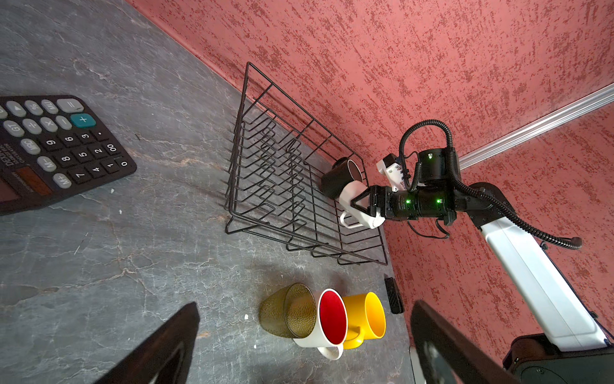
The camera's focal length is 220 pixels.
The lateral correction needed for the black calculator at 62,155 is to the left.
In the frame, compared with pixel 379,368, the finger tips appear higher.
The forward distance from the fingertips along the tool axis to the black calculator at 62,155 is 18 centimeters.
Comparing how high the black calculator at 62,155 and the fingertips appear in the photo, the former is higher.
